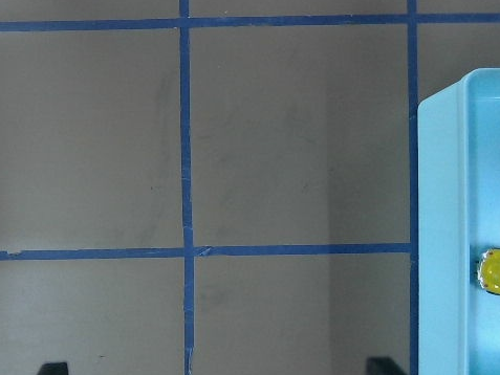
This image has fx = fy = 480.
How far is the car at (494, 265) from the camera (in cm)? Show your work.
Real span ≈ 4.6 cm
Edges: (494, 248), (494, 293)
Span in the image = 293 - 248 = 45 px
Depth = focal length * real span / span in the image = 480 * 4.6 / 45 = 49.1 cm
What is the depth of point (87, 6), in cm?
50.4
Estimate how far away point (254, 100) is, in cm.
50.7
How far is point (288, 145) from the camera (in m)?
0.509
